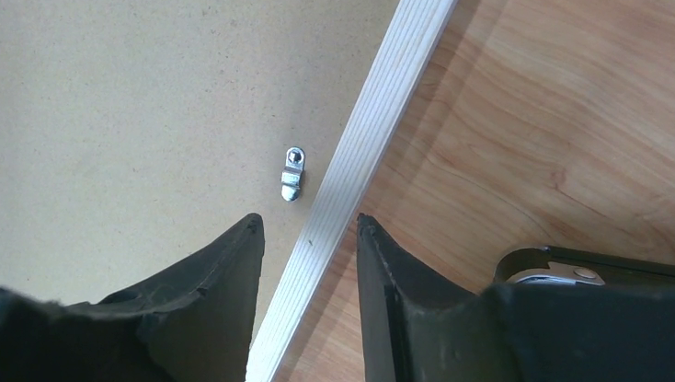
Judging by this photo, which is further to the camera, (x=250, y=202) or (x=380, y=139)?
(x=250, y=202)

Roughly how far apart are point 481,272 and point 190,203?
0.437 feet

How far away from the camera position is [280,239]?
0.180m

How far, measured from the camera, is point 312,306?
197 mm

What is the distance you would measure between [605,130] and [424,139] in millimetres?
60

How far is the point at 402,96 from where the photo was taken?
0.470 ft

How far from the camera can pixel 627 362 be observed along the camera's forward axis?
0.031m

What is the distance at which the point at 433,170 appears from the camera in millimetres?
158

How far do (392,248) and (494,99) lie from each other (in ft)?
0.237

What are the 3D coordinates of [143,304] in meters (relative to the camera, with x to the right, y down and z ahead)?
(-0.033, 0.019, 0.067)

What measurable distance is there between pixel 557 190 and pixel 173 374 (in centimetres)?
14.0

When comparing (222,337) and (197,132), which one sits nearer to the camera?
(222,337)

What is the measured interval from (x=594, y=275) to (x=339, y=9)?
0.120 metres

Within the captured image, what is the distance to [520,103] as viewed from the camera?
141 millimetres

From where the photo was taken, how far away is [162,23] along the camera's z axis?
0.156 meters

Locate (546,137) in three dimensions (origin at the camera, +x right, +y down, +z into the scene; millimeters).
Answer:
(74, -19, 142)

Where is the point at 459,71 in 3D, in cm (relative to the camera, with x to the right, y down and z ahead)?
(4.4, -4.3, 14.2)

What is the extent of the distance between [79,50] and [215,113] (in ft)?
0.241

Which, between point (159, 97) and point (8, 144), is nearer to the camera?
point (159, 97)

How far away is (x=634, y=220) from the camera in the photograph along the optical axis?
0.471 ft

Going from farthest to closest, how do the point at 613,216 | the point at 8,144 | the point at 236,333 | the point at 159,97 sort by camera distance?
the point at 8,144
the point at 159,97
the point at 613,216
the point at 236,333

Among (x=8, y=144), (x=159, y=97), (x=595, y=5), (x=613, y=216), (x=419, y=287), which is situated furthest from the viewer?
(x=8, y=144)

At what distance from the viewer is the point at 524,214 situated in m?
0.154
